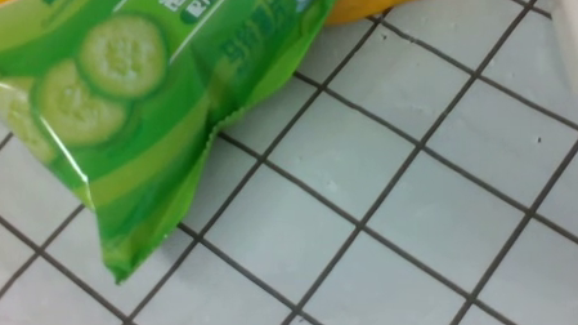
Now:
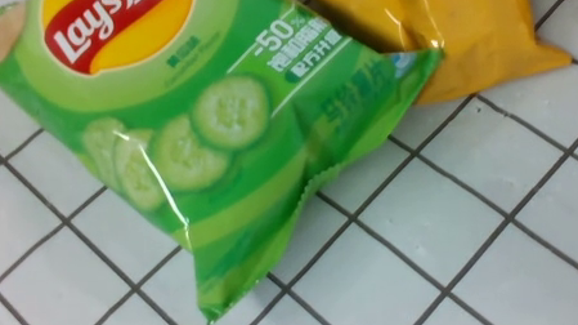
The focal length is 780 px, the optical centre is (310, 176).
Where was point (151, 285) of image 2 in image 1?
[56, 246]
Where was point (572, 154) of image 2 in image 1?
[479, 76]
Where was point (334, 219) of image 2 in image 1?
[243, 162]
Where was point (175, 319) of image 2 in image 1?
[84, 278]
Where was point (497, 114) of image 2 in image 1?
[403, 40]
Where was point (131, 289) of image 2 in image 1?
[35, 252]
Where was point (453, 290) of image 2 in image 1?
[368, 224]
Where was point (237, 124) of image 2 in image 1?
[132, 70]
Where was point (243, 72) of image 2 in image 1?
[133, 11]
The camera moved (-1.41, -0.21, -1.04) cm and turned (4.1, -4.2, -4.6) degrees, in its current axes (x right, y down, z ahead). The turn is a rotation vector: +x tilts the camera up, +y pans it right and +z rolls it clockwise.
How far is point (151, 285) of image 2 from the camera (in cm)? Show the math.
Match in image 1: (56, 246)
Lens distortion: small
Without the rotation = (56, 246) rotated by (-4.1, 4.2, 4.6) degrees = (109, 282)
Parallax in x = 109 − 151 = -42 px
Pixels from centre = 109 − 310 = -201 px
Depth = (focal length × move right − pixels from centre × move ahead) ÷ parallax = (780 × (-1.41) − (-201) × (-1.04)) ÷ (-42) = (-1099.8 − 209.04) ÷ (-42) = -1308.84 ÷ (-42) = 31.2 cm
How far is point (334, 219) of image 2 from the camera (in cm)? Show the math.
Match in image 1: (243, 162)
Lens distortion: small
Without the rotation = (243, 162) rotated by (-4.1, 4.2, 4.6) degrees = (299, 215)
Parallax in x = 299 − 334 = -35 px
Pixels from centre = 299 − 310 = -11 px
Depth = (focal length × move right − pixels from centre × move ahead) ÷ parallax = (780 × (-1.41) − (-11) × (-1.04)) ÷ (-35) = (-1099.8 − 11.44) ÷ (-35) = -1111.24 ÷ (-35) = 31.7 cm
